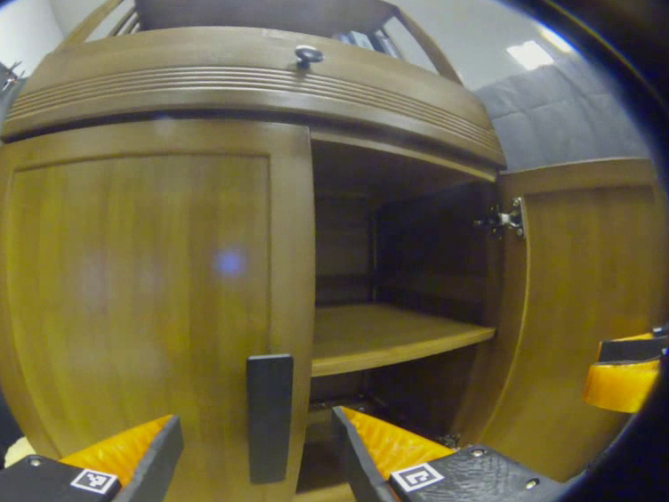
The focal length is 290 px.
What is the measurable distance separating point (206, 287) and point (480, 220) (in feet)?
1.283

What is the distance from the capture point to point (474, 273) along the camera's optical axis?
0.411 m

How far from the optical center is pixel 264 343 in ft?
0.663

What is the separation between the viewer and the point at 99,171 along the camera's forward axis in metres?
0.153

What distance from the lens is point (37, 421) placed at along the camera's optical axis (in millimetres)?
96

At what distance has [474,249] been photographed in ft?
1.352

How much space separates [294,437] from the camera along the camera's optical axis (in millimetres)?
207

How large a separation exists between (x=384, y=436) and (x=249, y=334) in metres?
0.133

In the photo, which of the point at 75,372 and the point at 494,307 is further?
the point at 494,307

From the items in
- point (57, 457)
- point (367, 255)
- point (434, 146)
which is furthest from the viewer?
point (367, 255)

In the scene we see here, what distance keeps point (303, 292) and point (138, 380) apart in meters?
0.154

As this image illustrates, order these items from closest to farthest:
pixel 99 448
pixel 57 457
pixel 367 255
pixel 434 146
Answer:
pixel 99 448, pixel 57 457, pixel 434 146, pixel 367 255

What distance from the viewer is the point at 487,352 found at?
0.365 meters

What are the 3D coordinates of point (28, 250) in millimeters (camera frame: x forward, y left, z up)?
(120, 223, 8)

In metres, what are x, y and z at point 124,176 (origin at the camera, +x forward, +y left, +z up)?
(0.163, 0.150, 0.069)

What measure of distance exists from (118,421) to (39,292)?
0.458ft

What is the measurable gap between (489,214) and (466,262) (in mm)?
97

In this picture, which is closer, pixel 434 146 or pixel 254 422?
pixel 254 422

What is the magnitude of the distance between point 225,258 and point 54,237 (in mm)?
138

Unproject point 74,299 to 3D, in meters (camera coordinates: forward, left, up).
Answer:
(0.138, 0.183, -0.037)

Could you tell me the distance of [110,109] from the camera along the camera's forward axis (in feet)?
0.532

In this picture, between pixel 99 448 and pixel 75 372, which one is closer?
pixel 99 448

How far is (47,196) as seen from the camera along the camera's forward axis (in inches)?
5.13
